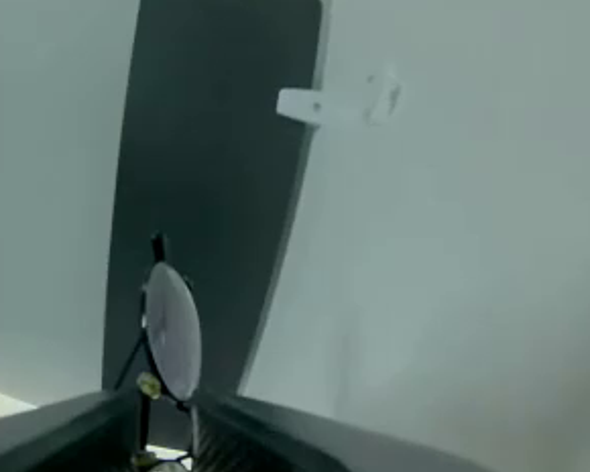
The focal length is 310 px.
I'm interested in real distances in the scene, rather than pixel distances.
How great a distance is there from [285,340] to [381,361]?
0.189 m

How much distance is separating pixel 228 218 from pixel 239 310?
0.142 metres

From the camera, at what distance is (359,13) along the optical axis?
31.2 cm

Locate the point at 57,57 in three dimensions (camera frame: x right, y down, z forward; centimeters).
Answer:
(-44.8, -38.3, 44.6)

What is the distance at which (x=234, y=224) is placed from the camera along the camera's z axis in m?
0.418

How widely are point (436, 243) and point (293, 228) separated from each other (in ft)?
0.859

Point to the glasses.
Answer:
(163,409)

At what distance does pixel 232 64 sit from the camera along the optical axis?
0.366m

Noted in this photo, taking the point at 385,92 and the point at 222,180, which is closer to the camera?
the point at 385,92

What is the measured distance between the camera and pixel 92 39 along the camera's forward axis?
460mm

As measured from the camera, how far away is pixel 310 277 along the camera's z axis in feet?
1.149

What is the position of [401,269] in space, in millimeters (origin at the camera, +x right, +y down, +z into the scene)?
(69, 21, 209)

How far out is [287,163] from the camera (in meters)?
0.419

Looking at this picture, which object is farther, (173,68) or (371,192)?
(173,68)

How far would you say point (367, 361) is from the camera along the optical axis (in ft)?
0.713

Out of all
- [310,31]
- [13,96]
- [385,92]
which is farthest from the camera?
[13,96]

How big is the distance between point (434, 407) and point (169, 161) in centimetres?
36.8

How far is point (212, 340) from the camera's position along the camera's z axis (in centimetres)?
45.7
